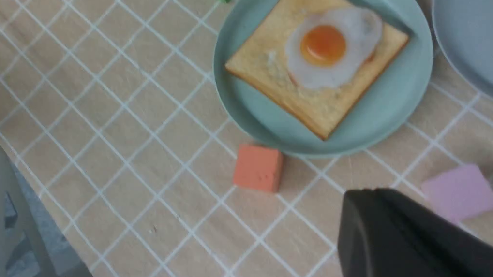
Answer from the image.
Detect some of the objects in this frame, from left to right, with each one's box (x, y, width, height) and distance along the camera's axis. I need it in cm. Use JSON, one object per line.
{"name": "orange block", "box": [233, 145, 50, 48], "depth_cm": 36.5}
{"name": "fried egg", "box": [285, 7, 98, 82], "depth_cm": 38.1}

